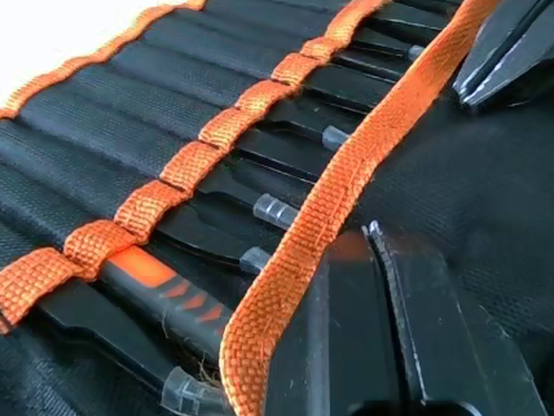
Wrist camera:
is pixel column 379, row 95 more distant from the lens than pixel column 474, row 412
Return a boolean. Answer: True
Depth to the tool roll at column 167, row 115, please. Answer: 14 cm
closer one? pixel column 8, row 398 / pixel column 465, row 71 Answer: Pixel column 8, row 398
Which is the far one, pixel column 146, row 257 or pixel column 410, row 86? Answer: Pixel column 410, row 86
Say the depth of pixel column 197, row 305. Answer: 10 cm
Any idea how far pixel column 146, row 257 is from the tool roll at column 167, row 115? Answer: 5 cm
